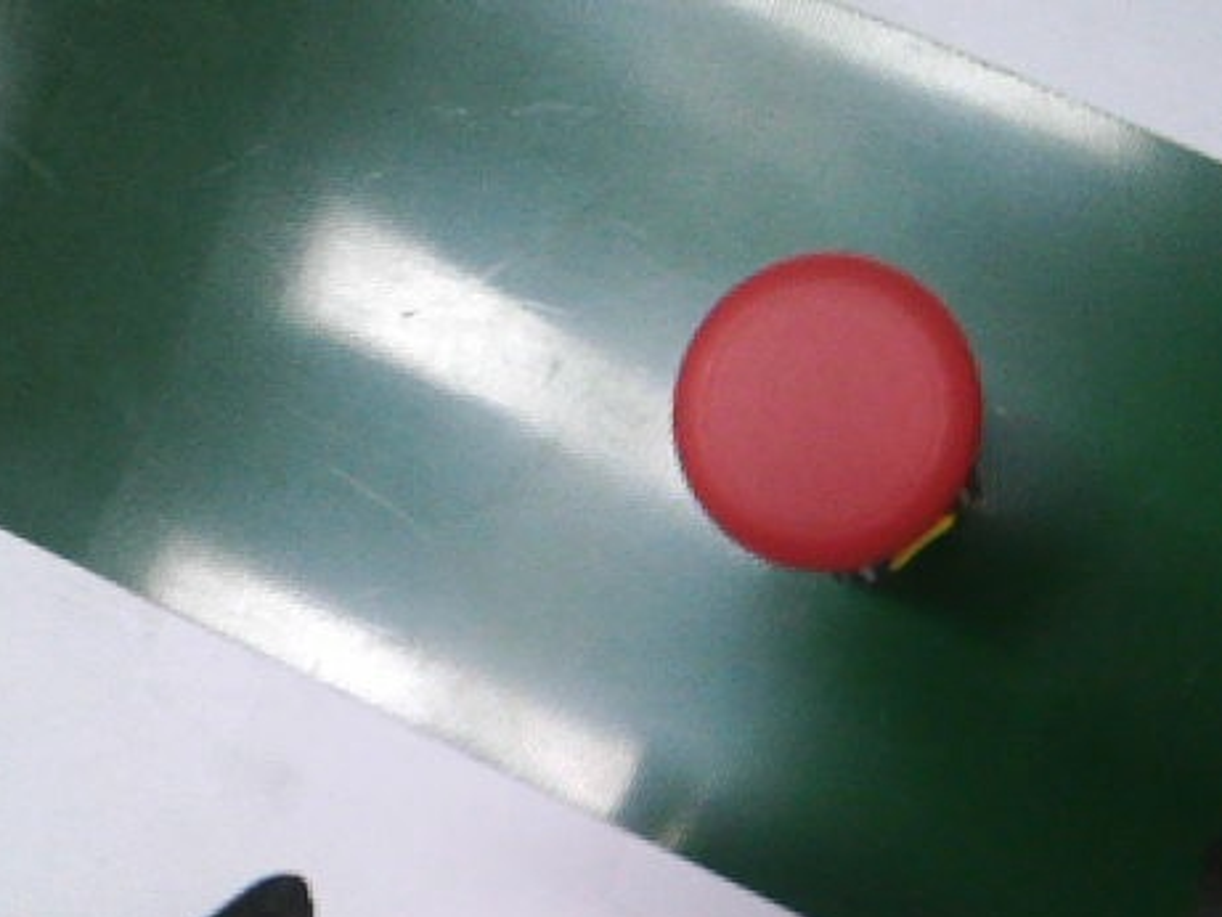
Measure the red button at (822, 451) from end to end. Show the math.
True span ≈ 3.0 cm
Opposite edges: (808, 571), (847, 256)
Span in pixels = √((847 - 808)² + (571 - 256)²) = 317 px
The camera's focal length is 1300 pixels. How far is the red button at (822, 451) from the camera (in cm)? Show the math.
Depth = focal length · true span / span in pixels = 1300 · 3.0 / 317 = 12.3 cm
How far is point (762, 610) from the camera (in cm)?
23.5
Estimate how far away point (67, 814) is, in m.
0.324
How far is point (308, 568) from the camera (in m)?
0.243
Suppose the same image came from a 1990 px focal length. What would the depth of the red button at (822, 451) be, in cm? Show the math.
Depth = focal length · true span / span in pixels = 1990 · 3.0 / 317 = 18.8 cm
